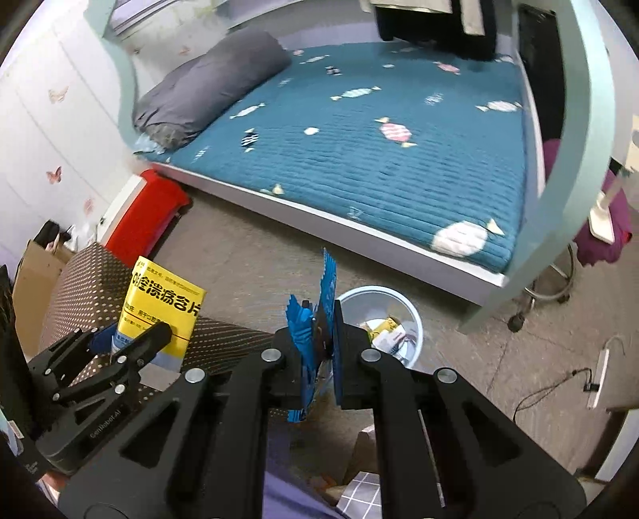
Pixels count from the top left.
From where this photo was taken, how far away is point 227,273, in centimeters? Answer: approx. 108.9 cm
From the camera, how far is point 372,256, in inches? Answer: approx. 23.4 in
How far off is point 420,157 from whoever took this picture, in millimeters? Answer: approx. 509 mm
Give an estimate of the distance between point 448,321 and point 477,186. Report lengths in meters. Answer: approx. 0.484 m
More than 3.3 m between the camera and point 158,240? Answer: nope
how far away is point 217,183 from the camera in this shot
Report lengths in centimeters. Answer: approx. 80.3 cm
